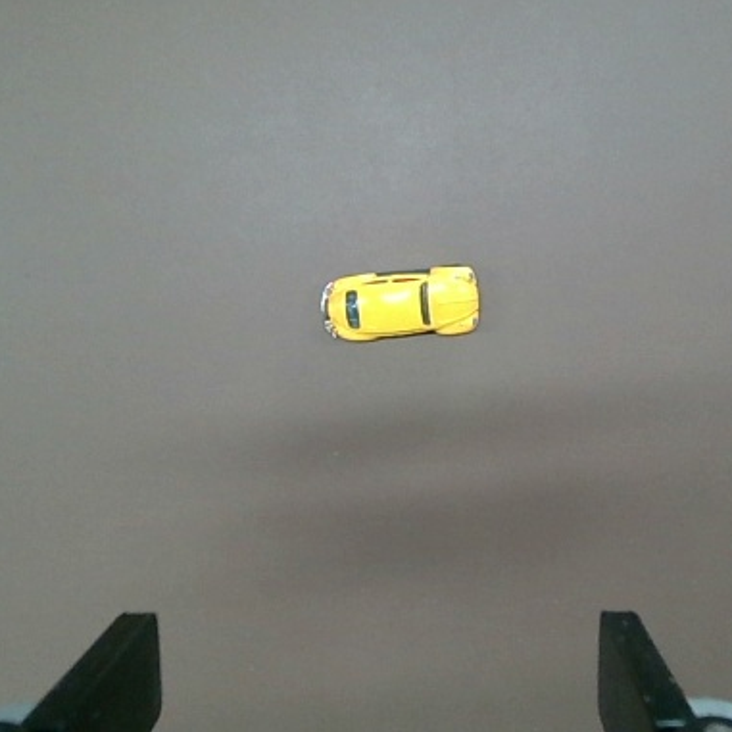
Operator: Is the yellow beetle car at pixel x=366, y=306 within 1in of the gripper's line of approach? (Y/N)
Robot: N
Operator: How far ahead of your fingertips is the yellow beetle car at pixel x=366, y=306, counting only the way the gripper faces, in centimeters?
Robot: around 35.1cm
